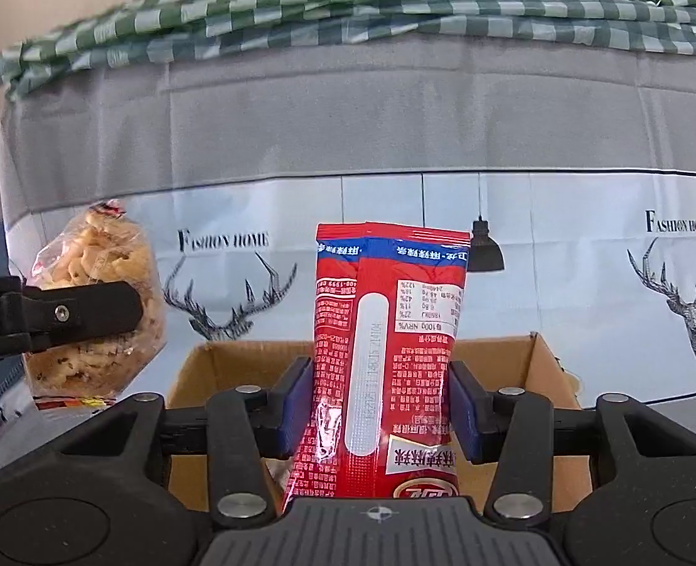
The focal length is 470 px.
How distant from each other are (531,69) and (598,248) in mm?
245

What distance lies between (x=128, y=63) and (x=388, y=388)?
56.4cm

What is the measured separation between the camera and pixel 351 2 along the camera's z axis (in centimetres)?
49.4

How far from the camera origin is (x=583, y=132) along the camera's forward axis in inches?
20.80

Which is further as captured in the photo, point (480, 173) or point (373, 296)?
point (480, 173)

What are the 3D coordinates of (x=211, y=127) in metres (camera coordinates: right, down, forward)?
(-0.174, -0.193, 0.549)

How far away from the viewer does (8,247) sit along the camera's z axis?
49.3cm

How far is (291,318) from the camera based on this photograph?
572 millimetres

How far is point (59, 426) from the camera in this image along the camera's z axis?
0.440 metres

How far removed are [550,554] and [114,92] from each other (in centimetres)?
65.6

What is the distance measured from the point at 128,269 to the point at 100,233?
0.019m

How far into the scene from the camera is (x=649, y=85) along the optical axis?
514mm

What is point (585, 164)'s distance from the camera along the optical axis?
0.533 m

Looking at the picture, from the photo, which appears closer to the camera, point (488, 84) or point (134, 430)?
point (134, 430)

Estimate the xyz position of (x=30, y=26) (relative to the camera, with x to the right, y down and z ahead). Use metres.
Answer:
(-0.609, -0.465, 0.631)

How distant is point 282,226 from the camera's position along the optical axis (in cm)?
56.6

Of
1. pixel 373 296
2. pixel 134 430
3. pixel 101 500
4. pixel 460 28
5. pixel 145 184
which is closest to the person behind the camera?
pixel 101 500

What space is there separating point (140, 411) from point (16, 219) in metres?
0.580

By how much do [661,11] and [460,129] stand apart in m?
0.385

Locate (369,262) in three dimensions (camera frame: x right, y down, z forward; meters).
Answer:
(0.007, -0.007, 0.152)

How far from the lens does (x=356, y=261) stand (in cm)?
15.3

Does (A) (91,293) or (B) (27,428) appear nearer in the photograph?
(A) (91,293)

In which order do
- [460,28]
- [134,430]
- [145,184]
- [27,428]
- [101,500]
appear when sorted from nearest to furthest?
[101,500] < [134,430] < [27,428] < [460,28] < [145,184]
